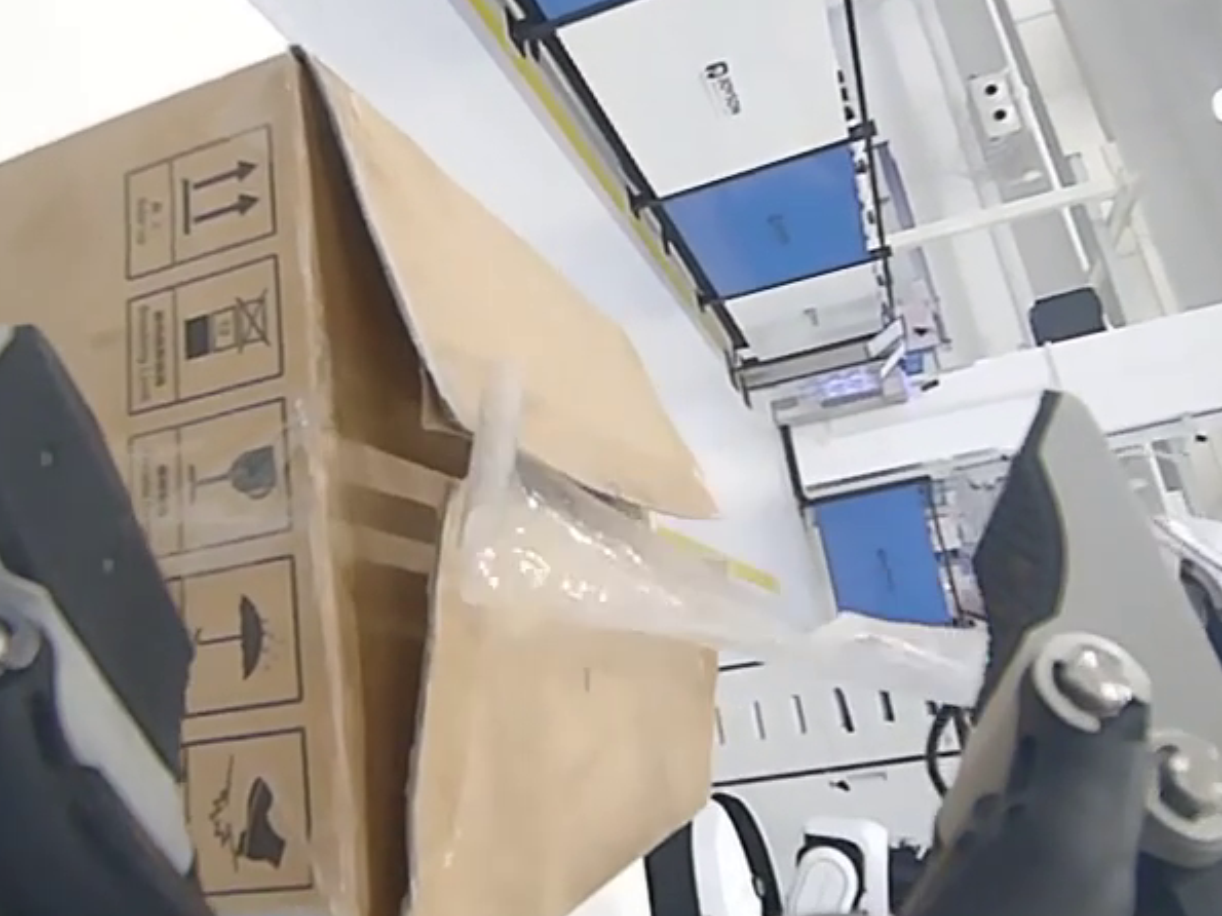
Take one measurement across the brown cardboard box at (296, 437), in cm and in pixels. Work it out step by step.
True span ~ 28.1 cm
Edges: (89, 132), (599, 883)
Span in the image = sqrt((599 - 89)**2 + (883 - 132)**2) = 908 px
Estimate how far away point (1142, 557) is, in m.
0.093
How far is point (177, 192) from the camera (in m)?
0.266
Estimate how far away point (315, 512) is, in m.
0.225
